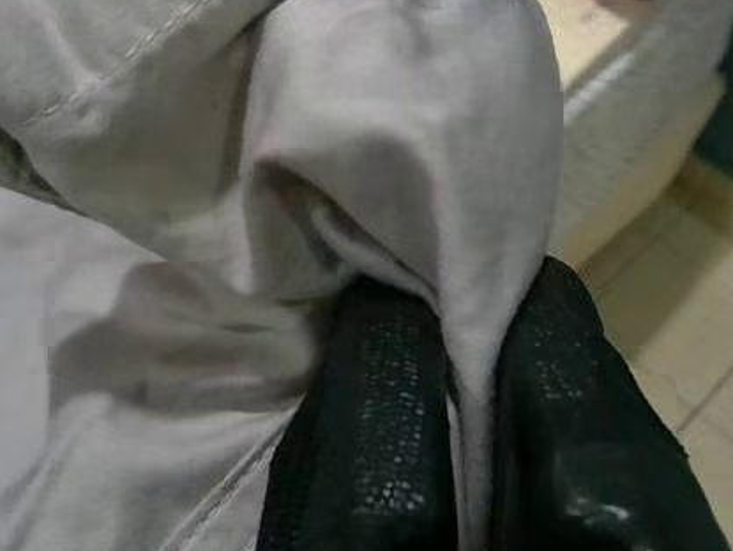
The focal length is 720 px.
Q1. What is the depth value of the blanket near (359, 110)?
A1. 0.07 metres or so.

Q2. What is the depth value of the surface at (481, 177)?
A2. 0.07 metres or so.

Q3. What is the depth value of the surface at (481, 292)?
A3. 0.07 metres or so.

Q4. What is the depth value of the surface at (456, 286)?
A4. 0.07 metres or so.

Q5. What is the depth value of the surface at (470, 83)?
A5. 0.08 metres or so.

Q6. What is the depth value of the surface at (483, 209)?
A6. 0.07 metres or so.

